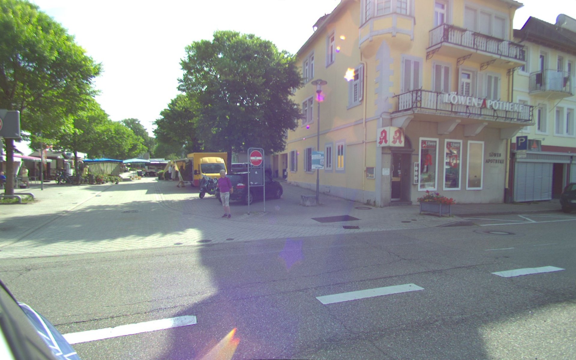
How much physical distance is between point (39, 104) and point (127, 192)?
35.9 feet

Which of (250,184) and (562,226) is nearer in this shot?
(562,226)

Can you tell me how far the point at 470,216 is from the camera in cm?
1256

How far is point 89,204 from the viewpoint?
16127 mm

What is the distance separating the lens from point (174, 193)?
72.1ft

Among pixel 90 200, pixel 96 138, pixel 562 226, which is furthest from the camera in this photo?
pixel 96 138

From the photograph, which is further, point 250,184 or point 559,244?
point 250,184

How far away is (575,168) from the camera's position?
19.0 m

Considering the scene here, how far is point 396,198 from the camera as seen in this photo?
50.8ft

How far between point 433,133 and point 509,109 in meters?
3.64

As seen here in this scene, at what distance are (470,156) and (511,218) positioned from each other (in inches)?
158

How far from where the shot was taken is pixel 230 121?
1791 cm

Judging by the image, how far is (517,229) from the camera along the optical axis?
9541 mm

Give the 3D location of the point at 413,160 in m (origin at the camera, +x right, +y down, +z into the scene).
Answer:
(6.10, -0.82, 14.05)

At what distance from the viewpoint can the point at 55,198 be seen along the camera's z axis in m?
18.4

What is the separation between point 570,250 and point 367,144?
872cm

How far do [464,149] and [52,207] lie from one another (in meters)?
21.0

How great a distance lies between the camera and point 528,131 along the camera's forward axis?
17.3 m

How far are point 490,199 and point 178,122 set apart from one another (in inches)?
1047

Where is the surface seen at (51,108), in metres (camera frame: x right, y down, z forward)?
(-10.61, -3.13, 13.66)

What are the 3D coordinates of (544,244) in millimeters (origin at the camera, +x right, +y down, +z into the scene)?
(6159, 1510, 7069)

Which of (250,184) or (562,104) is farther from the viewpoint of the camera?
(562,104)

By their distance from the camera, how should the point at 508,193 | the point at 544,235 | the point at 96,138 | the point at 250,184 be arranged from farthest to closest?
the point at 96,138, the point at 508,193, the point at 250,184, the point at 544,235
